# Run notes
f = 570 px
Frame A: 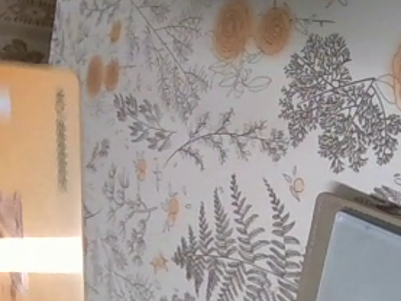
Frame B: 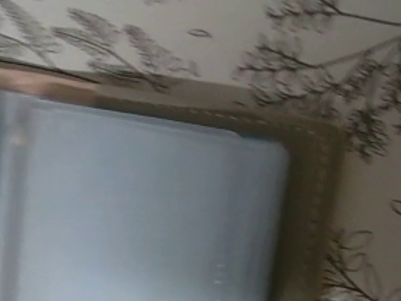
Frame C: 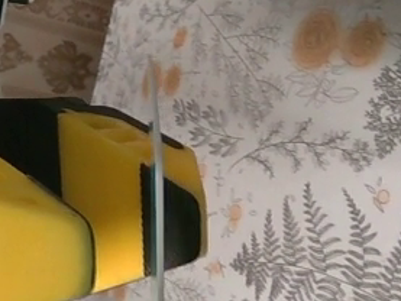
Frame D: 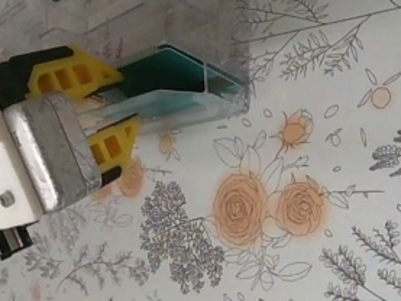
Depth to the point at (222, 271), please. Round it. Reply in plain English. As far as I can tell, the point at (222, 271) is 32 centimeters from the camera.
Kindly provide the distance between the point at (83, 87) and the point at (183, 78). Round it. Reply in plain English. The Euclidean distance from the point at (83, 87) to the point at (183, 78) measures 5 centimeters.
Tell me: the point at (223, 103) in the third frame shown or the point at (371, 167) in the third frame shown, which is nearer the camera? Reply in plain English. In the depth comparison of the point at (223, 103) in the third frame shown and the point at (371, 167) in the third frame shown, the closer one is the point at (371, 167) in the third frame shown.
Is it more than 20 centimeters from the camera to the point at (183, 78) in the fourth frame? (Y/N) Y
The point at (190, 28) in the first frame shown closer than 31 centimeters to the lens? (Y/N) N
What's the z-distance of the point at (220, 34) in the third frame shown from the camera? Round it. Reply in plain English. Looking through the camera, the point at (220, 34) in the third frame shown is about 46 centimeters away.
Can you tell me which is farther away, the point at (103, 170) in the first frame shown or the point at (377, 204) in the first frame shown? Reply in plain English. Comparing how far the point at (103, 170) in the first frame shown and the point at (377, 204) in the first frame shown are from the camera, the farther is the point at (103, 170) in the first frame shown.
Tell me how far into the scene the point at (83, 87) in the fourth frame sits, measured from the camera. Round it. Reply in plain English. From the lens, the point at (83, 87) in the fourth frame is about 28 centimeters away.
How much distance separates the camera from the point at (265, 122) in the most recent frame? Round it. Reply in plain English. The point at (265, 122) in the most recent frame is at a depth of 30 centimeters.
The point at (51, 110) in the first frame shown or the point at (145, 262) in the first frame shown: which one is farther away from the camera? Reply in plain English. Of the pair the point at (51, 110) in the first frame shown and the point at (145, 262) in the first frame shown, the one farther out is the point at (145, 262) in the first frame shown.
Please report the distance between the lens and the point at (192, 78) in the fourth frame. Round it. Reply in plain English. The camera is separated from the point at (192, 78) in the fourth frame by 30 centimeters.
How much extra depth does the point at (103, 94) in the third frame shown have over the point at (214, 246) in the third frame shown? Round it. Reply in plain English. The point at (103, 94) in the third frame shown sits deeper in the scene than the point at (214, 246) in the third frame shown, by 23 centimeters.
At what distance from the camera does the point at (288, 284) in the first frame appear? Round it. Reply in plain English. The point at (288, 284) in the first frame sits 30 centimeters from the camera.
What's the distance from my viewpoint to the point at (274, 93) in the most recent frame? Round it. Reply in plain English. The camera sees the point at (274, 93) in the most recent frame at a depth of 30 centimeters.
